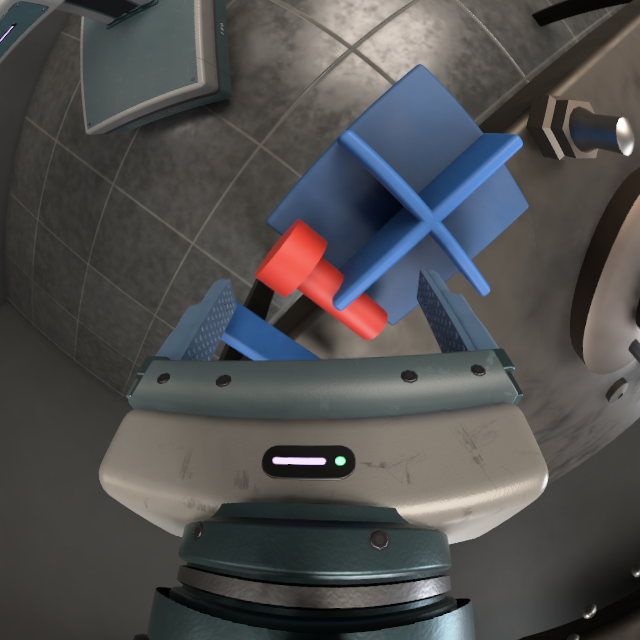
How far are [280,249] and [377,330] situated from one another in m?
0.078

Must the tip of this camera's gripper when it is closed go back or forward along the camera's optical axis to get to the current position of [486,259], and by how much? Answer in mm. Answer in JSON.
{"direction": "forward", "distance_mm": 19}

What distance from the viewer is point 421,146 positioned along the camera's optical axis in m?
0.133

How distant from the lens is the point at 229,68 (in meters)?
0.589

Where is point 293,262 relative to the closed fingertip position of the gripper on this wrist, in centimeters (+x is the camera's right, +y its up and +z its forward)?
(-1.6, 1.0, -2.3)

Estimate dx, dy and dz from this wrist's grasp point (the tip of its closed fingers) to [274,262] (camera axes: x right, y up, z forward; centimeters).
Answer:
(-2.6, 1.0, -2.4)

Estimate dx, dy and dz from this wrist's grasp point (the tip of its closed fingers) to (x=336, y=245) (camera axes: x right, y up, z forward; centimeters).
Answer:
(0.8, 2.8, 0.9)

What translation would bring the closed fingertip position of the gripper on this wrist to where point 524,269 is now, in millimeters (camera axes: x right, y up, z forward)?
(163, 22, 20)

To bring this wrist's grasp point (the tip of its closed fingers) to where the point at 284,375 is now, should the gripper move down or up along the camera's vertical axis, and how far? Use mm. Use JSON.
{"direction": "down", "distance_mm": 34}

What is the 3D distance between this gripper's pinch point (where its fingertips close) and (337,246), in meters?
0.030

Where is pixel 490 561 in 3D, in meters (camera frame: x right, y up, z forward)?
(1.174, -1.663, 1.161)

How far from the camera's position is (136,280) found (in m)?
1.073

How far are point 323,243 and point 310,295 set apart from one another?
0.102ft

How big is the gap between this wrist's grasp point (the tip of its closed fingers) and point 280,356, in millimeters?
60

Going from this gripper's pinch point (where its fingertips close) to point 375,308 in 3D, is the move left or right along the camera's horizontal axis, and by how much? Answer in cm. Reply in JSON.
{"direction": "right", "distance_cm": 3.2}

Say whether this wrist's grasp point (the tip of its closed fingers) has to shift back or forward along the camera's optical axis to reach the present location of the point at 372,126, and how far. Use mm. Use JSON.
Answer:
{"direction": "back", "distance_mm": 34}

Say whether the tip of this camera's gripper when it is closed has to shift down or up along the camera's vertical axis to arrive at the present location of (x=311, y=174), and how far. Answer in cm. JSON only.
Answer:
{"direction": "up", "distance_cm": 6.5}

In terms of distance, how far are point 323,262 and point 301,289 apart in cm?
2.0

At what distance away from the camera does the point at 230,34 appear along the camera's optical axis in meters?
0.536

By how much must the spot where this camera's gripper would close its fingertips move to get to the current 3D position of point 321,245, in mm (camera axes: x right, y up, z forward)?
(-2, 21, -16)
